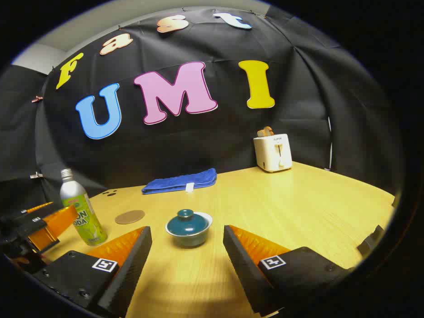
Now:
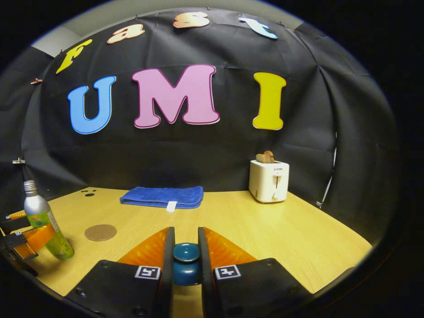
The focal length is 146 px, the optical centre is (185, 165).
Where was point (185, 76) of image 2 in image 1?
[180, 74]
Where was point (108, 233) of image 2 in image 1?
[137, 216]
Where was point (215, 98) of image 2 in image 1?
[210, 88]
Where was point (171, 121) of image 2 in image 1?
[176, 114]
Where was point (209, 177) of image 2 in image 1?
[219, 159]
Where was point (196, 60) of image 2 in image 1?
[186, 58]
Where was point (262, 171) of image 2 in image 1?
[264, 144]
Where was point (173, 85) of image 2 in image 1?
[172, 83]
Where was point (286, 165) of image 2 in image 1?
[284, 135]
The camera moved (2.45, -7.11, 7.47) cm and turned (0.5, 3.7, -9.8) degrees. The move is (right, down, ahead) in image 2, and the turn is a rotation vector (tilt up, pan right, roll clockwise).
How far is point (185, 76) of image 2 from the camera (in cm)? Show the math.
Same point in image 1: (180, 74)
Lens distortion: too large to triangulate
Depth by eye: about 52.8 cm
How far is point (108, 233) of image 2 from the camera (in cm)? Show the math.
Same point in image 1: (137, 216)
Lens distortion: too large to triangulate
Depth by eye: about 32.9 cm
